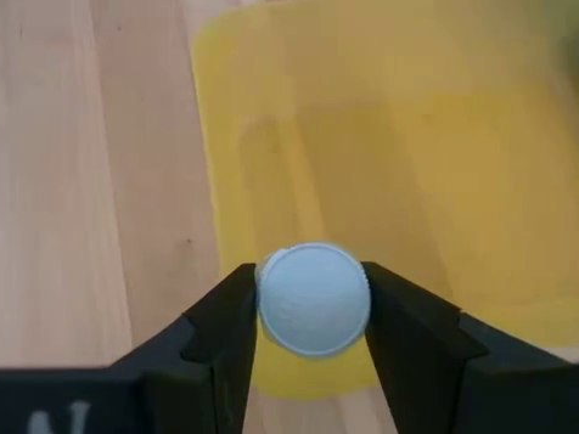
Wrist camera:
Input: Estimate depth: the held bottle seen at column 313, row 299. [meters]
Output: Estimated at 0.096 meters.
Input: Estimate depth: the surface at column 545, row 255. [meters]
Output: Estimated at 0.187 meters.
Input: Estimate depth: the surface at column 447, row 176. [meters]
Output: Estimated at 0.196 meters.
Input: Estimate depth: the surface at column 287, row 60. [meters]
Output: Estimated at 0.194 meters.
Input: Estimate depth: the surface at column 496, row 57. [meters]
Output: Estimated at 0.195 meters.
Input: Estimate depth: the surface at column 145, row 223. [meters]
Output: Estimated at 0.184 meters.
